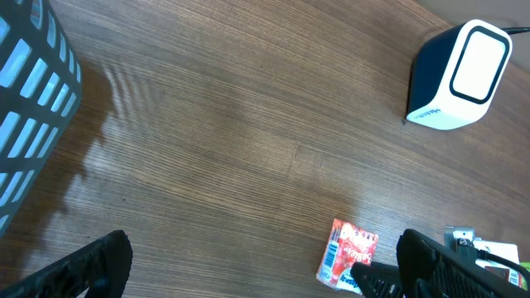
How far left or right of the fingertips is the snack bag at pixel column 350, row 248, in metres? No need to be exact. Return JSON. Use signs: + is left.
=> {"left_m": -0.10}
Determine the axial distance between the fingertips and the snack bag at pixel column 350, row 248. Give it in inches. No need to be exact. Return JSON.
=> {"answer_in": 6}
